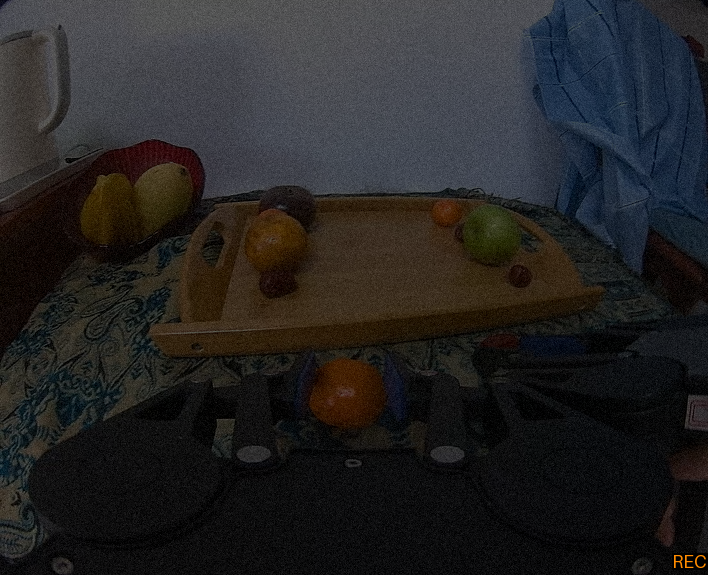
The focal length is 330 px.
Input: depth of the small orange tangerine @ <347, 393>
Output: The depth is 137 millimeters.
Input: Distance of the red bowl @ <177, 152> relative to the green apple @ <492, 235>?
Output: The distance is about 446 millimeters.
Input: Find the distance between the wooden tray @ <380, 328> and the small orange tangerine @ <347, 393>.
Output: roughly 81 millimeters
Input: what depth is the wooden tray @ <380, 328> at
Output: 214 millimeters or so.
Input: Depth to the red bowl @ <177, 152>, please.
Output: I'd say 426 millimeters.
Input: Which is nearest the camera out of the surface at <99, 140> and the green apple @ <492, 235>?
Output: I'd say the green apple @ <492, 235>.
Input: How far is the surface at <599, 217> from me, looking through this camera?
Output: 553 millimeters, roughly.
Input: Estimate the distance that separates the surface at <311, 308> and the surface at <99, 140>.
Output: Roughly 612 millimeters in a straight line.
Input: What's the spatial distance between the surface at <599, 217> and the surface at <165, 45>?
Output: They're about 931 millimeters apart.
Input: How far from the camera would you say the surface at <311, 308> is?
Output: 248 millimeters from the camera.
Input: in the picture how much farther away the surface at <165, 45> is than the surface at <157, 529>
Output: 387 millimeters behind.
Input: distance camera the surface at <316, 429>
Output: 167 millimeters or so.
